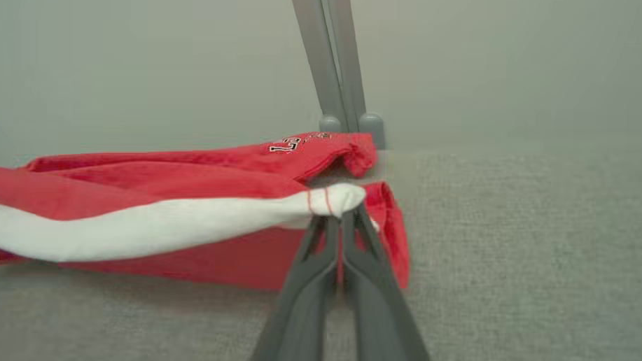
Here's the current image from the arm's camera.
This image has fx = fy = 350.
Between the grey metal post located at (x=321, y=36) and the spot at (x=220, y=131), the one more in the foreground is the grey metal post located at (x=321, y=36).
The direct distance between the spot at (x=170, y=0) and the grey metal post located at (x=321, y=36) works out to 223 mm.
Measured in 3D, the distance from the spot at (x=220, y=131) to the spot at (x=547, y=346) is 595 mm.
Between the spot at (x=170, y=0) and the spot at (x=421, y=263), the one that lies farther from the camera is the spot at (x=170, y=0).
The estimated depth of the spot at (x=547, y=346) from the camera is 150 mm.
